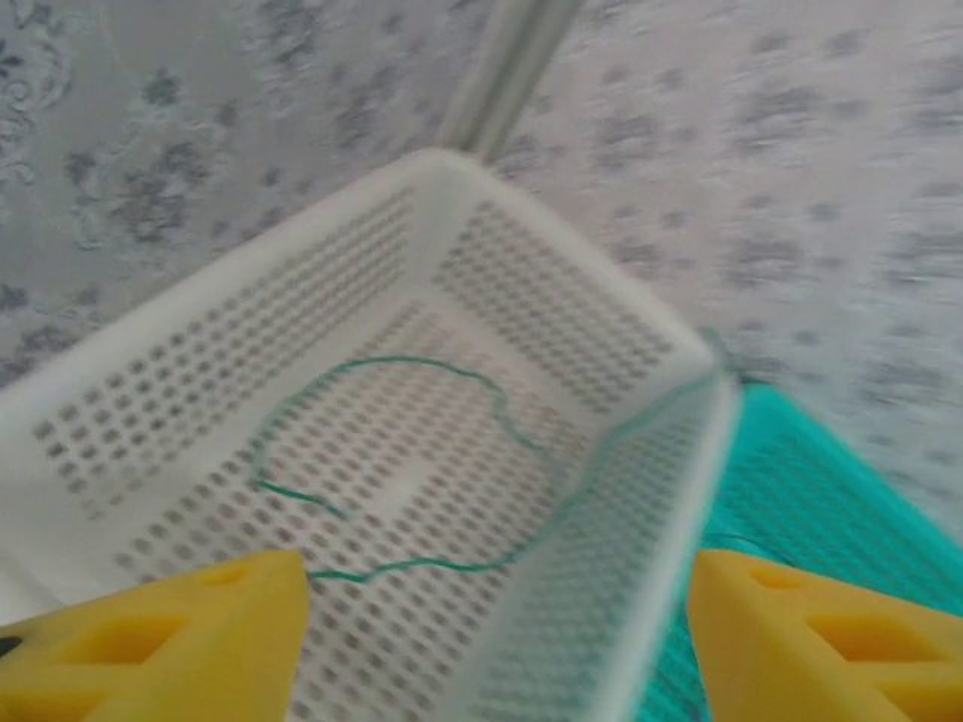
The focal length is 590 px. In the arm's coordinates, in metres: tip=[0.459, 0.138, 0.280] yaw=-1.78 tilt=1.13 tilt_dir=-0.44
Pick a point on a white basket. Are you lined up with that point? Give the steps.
White basket: pixel (429, 259)
Going straight down, the gripper lands at: (266, 720)
Offset right in the picture ~ 0.050 m
Offset up in the picture ~ 0.296 m
Picture right, in the arm's axes = (cos(yaw), sin(yaw)) = (cos(-1.78), sin(-1.78)) = (-0.208, -0.978)
Picture up, in the arm's axes = (-sin(yaw), cos(yaw)) = (0.978, -0.208)
Move = offset right * picture right + offset up * picture up = 0.050 * (-0.208, -0.978) + 0.296 * (0.978, -0.208) = (0.279, -0.110) m
Goal = tip + move = (0.459, 0.138) + (0.279, -0.110) = (0.738, 0.028) m
Length of the move = sqrt(0.279**2 + (-0.110)**2) = 0.300 m
Lined up (within 0.02 m)? 0.300 >= 0.02, so no
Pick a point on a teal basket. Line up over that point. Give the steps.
Teal basket: pixel (801, 503)
Going straight down, the gripper lands at: (266, 720)
Offset right in the picture ~ 0.336 m
Offset up in the picture ~ 0.144 m
Picture right, in the arm's axes = (cos(yaw), sin(yaw)) = (cos(-1.78), sin(-1.78)) = (-0.208, -0.978)
Picture up, in the arm's axes = (-sin(yaw), cos(yaw)) = (0.978, -0.208)
Move = offset right * picture right + offset up * picture up = 0.336 * (-0.208, -0.978) + 0.144 * (0.978, -0.208) = (0.071, -0.359) m
Goal = tip + move = (0.459, 0.138) + (0.071, -0.359) = (0.530, -0.221) m
Length of the move = sqrt(0.071**2 + (-0.359)**2) = 0.366 m
Lined up to begin with (within 0.02 m)? 0.366 >= 0.02, so no
